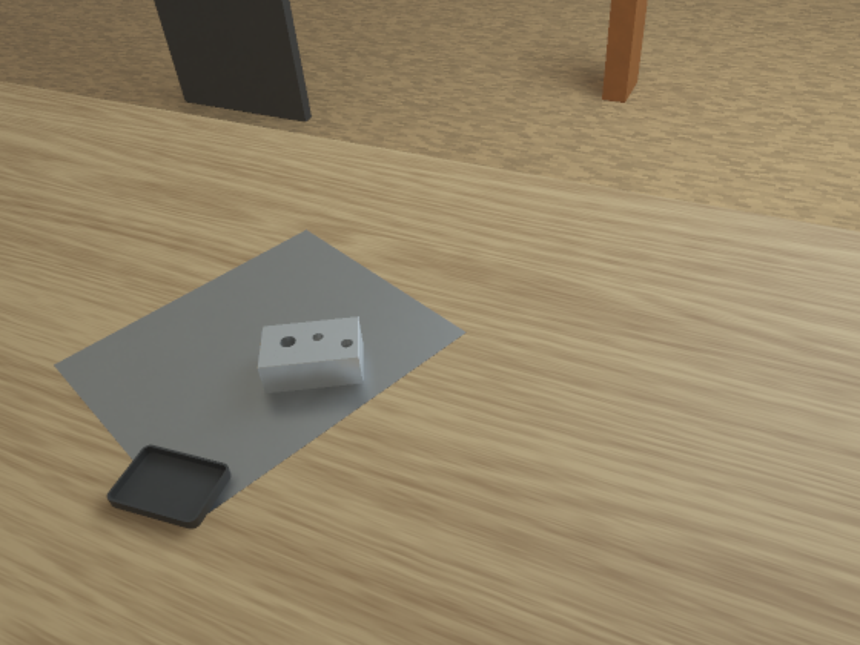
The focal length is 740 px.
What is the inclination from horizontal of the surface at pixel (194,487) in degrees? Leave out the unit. 0
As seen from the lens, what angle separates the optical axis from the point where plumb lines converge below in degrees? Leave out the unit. 49
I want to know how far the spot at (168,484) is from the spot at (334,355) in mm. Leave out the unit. 185
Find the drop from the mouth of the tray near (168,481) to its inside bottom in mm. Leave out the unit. 8
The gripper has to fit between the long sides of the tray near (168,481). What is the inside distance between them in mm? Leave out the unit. 58
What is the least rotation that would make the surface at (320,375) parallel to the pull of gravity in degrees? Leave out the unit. 0
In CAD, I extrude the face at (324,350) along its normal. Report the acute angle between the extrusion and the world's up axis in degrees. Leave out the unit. 0
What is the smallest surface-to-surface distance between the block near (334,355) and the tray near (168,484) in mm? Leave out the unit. 93
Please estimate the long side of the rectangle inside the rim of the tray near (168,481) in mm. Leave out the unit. 84
